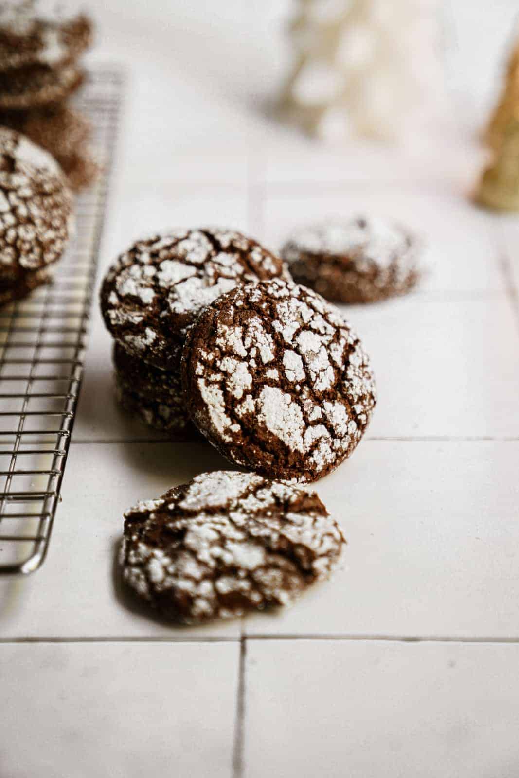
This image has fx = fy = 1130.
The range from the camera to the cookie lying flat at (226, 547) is 34cm.
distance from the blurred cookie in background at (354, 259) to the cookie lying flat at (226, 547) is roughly 16cm
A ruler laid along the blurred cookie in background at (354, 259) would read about 6cm.
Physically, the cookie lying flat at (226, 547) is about 7cm in length.
